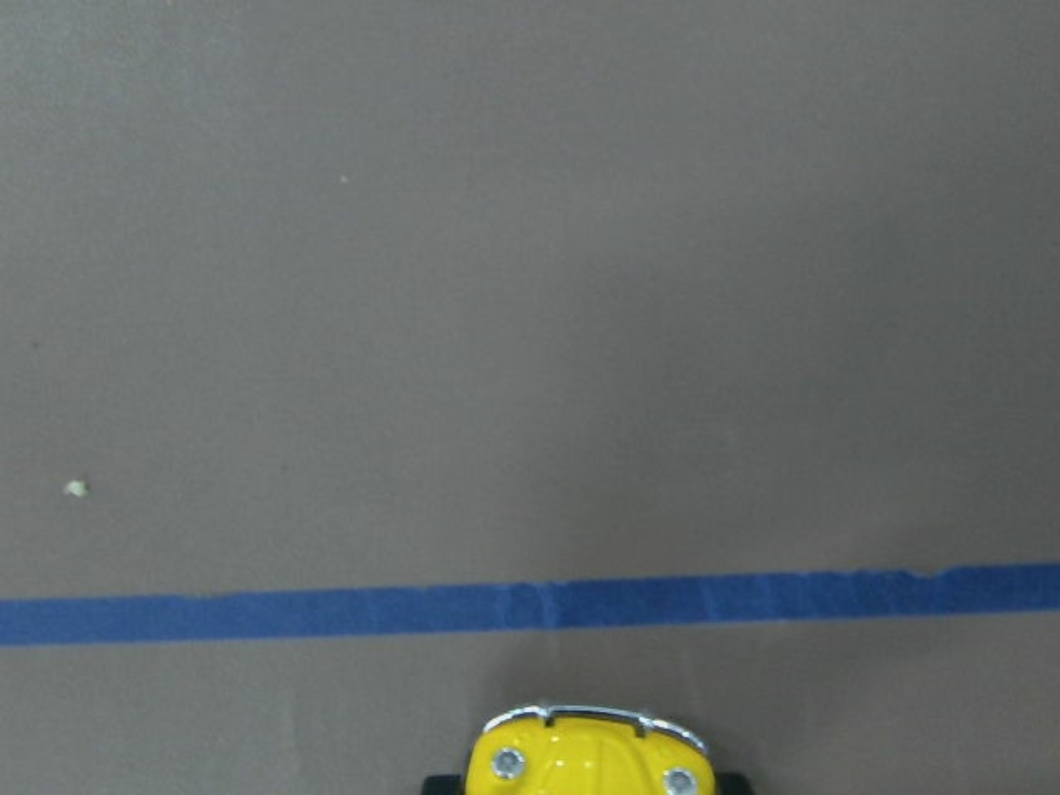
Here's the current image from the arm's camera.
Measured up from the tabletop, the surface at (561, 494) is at 0.0 inches.
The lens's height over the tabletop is 6.5 inches.
